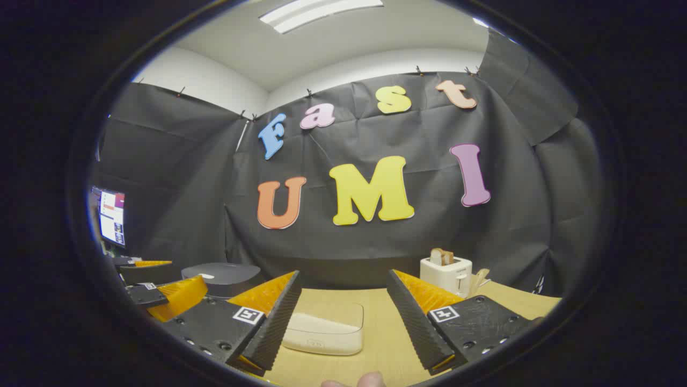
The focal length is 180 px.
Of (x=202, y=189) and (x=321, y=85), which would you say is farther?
(x=321, y=85)

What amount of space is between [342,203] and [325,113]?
66.0 centimetres

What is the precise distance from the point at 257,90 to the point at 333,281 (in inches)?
105.52

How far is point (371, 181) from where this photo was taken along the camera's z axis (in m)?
0.746

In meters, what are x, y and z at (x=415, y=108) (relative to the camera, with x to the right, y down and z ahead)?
(0.403, -0.617, 0.738)

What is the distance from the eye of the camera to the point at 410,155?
0.712 m

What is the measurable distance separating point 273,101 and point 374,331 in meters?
2.675

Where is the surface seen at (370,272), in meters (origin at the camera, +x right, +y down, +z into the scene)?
(0.128, 0.298, 0.696)

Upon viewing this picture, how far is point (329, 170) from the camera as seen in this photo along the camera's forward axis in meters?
0.834

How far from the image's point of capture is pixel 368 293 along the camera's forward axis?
68.5 centimetres

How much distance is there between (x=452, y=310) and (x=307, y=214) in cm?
79.4

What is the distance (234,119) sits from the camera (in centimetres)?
105.5

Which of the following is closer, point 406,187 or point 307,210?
point 406,187

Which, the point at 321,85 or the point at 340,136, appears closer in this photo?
the point at 340,136

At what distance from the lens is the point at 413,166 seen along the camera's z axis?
0.695m

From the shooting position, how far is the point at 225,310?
6.5cm

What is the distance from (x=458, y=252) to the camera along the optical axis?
60.1 centimetres

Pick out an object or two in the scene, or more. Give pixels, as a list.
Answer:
- rice tub (324, 328)
